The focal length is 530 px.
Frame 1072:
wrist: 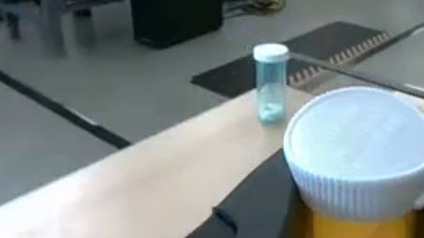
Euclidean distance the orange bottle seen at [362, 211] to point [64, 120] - 2.64 metres.
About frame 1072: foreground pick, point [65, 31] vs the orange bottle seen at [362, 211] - The orange bottle seen at [362, 211].
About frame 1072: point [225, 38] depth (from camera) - 3.49 metres.
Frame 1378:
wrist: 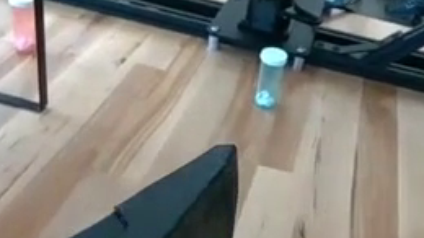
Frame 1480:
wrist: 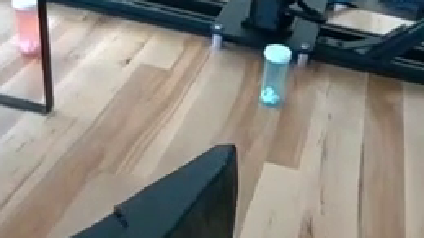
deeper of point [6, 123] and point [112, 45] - Point [112, 45].
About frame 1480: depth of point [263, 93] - 0.56 metres.
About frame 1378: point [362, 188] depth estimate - 0.47 metres.
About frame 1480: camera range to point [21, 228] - 0.42 metres.
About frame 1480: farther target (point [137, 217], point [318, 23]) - Point [318, 23].
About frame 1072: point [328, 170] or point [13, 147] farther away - Point [13, 147].
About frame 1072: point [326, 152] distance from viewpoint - 0.09 metres.
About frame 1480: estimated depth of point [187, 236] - 0.08 metres.
